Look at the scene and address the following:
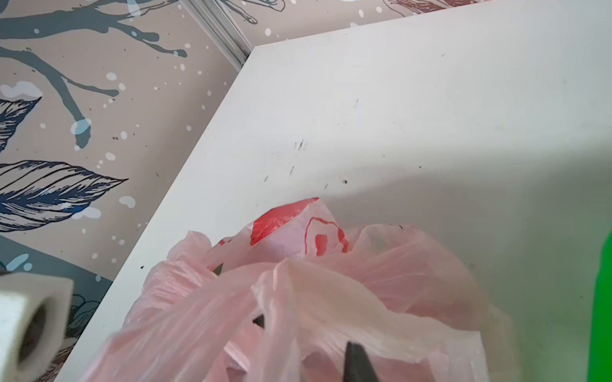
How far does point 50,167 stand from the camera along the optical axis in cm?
52.8

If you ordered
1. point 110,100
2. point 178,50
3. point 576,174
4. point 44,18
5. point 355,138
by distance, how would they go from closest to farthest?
1. point 576,174
2. point 355,138
3. point 44,18
4. point 110,100
5. point 178,50

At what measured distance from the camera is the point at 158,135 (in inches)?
25.21

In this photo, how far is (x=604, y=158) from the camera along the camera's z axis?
0.894ft

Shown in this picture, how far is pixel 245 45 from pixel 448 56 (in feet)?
1.446

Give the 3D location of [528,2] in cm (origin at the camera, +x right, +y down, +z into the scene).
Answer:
(25.5, -20.2, 38.5)

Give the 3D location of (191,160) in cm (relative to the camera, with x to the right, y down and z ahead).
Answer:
(-19.0, -5.0, 60.0)

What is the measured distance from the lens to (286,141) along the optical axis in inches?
19.35

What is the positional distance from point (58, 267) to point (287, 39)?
51.0cm

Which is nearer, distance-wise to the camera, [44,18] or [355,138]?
[355,138]

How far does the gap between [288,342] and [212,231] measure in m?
0.390

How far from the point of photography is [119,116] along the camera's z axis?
587mm

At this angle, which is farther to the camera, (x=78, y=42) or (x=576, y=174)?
(x=78, y=42)

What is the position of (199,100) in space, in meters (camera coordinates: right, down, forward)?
(-0.207, -0.169, 0.692)

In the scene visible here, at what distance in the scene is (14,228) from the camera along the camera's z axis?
0.507m

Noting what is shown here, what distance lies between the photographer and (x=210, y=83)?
704 mm

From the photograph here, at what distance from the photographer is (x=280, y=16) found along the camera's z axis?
617 millimetres

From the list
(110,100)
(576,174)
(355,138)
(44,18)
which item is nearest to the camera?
(576,174)

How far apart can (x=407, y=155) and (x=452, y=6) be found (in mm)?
238

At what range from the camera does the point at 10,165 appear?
0.493 meters

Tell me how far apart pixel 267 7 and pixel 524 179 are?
1.644ft

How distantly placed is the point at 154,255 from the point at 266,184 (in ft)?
0.639

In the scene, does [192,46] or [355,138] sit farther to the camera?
[192,46]
